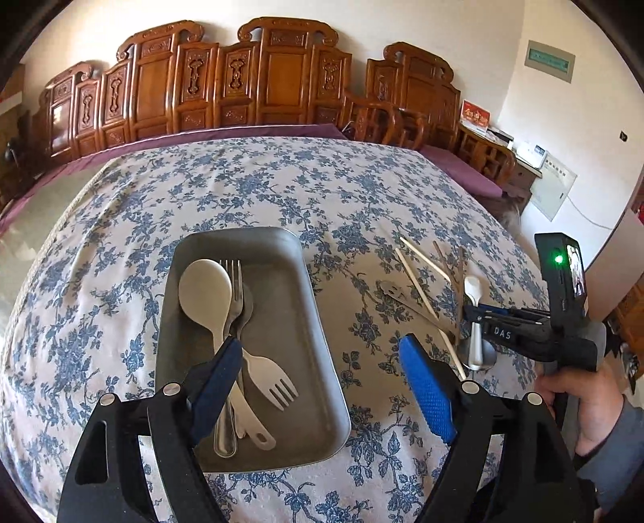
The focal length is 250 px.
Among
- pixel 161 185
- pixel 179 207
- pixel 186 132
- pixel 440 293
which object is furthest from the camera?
pixel 186 132

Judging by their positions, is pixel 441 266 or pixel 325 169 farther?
pixel 325 169

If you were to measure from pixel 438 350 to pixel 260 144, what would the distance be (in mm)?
596

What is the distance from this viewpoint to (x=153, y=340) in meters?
0.193

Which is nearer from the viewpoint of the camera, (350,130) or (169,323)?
(169,323)

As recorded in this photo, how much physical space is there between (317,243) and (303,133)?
0.929 meters

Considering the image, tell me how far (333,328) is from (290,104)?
1.253 m

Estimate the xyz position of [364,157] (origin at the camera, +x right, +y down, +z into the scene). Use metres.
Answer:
(0.113, -0.304, 0.589)

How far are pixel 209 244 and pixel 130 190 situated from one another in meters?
0.323

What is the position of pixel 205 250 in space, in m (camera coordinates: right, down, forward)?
(-0.119, -0.024, 0.234)

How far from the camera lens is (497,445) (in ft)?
0.520

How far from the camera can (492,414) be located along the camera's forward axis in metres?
0.057

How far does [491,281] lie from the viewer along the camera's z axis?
0.330 meters

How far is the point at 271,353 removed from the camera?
0.210 metres

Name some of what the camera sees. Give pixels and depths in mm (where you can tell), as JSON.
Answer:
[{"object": "white fork", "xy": [269, 378], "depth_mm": 175}, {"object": "grey metal tray", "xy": [310, 305]}, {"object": "white spoon", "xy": [205, 293], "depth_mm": 205}, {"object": "blue-flowered cloth", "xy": [281, 193], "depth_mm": 394}, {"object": "metal fork", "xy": [236, 281], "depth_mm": 228}]

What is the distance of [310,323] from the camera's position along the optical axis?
22.5cm

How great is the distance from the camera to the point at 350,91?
1.071 meters

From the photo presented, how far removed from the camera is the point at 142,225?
0.980ft
